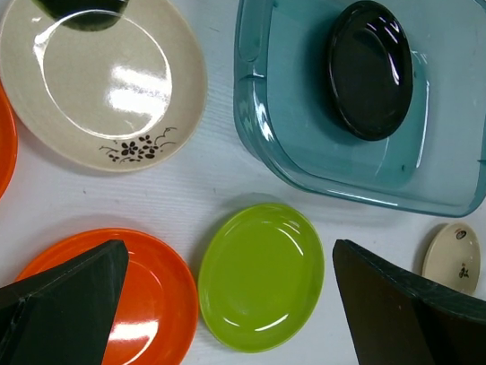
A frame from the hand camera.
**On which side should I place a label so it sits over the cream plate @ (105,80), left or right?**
Left

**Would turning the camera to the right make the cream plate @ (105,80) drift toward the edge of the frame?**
Yes

